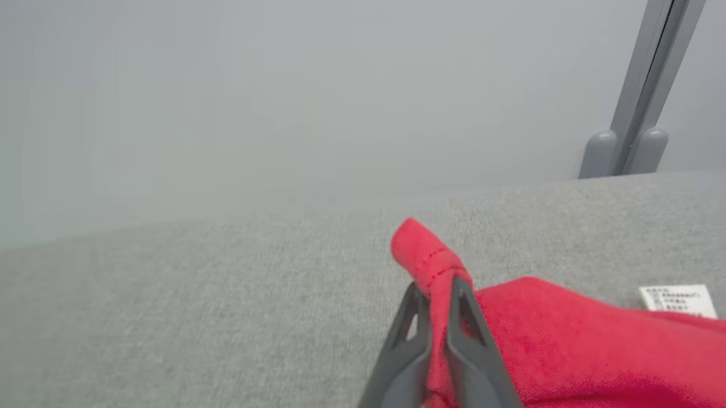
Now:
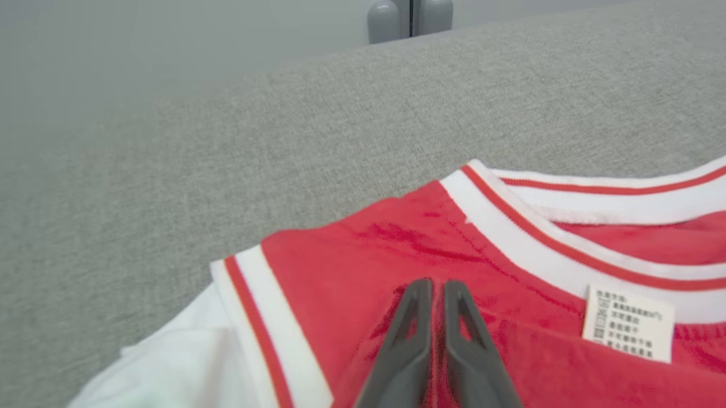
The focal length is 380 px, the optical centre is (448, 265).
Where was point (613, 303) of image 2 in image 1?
moved
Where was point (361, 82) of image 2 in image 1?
[690, 212]
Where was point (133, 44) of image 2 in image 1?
[406, 144]
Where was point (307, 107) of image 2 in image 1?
[649, 227]
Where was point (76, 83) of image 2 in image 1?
[354, 166]
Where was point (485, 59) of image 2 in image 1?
out of view
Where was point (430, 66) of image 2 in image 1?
out of view
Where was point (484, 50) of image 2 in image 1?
out of view
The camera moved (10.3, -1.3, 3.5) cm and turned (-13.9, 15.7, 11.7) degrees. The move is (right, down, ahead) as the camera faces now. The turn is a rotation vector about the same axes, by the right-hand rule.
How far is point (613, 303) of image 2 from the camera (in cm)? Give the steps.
Same point in image 1: it moved, so can't triangulate
Depth ≈ 11.3 cm
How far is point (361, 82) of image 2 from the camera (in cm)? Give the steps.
Same point in image 1: (690, 212)
Lens distortion: small
Without the rotation = (690, 212) rotated by (13.9, -15.7, -11.7) degrees = (552, 89)
Shift in x = 552 − 361 = 191 px
Pixels from centre = 552 − 448 = 104 px
Depth = (focal length × move right − pixels from centre × move ahead) / shift = (380 × 10.3 − 104 × 3.5) / 191 = (3914 − 364) / 191 = 3550 / 191 = 18.6 cm
